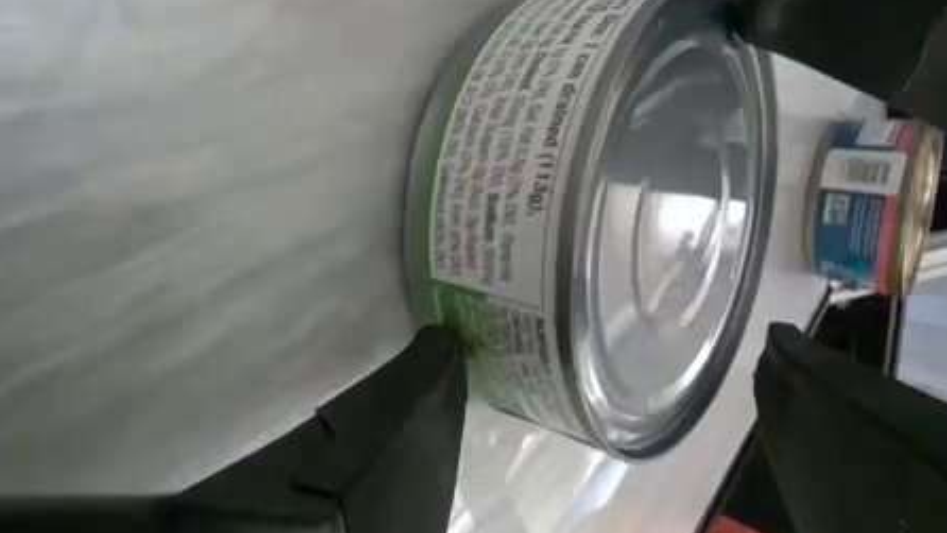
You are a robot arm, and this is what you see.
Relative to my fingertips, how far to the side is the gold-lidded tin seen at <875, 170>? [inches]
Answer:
5 in to the right
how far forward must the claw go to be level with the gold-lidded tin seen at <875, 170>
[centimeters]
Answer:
19 cm
